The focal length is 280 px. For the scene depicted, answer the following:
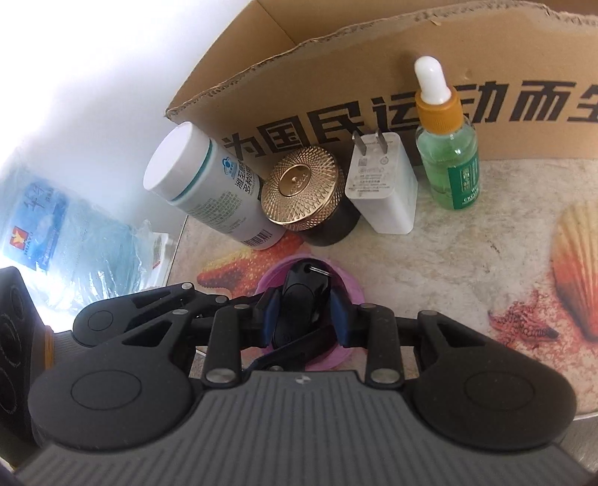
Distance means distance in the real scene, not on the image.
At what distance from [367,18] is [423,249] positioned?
27.3cm

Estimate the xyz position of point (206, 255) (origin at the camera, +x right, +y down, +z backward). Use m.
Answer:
(-0.093, 0.024, -0.257)

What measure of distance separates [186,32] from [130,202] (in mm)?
653

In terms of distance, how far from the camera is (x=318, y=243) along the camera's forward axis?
19.0 centimetres

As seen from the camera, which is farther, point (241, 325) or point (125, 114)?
point (125, 114)

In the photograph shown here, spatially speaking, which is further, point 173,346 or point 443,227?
point 443,227

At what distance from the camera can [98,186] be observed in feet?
2.071

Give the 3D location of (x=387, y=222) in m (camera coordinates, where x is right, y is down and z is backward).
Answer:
(0.049, -0.004, -0.158)

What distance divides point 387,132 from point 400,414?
0.455ft

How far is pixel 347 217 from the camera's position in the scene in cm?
17.9

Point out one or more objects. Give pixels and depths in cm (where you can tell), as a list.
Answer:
- black key fob (299, 303): 13.8 cm
- shallow purple dish (348, 288)

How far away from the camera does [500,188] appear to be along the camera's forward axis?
0.464 feet

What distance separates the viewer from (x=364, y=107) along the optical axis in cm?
13.9

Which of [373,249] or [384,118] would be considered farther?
[373,249]

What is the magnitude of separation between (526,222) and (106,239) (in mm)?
634

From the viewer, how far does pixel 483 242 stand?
0.138m

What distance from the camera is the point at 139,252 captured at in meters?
0.523

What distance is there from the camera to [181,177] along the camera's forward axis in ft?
0.482
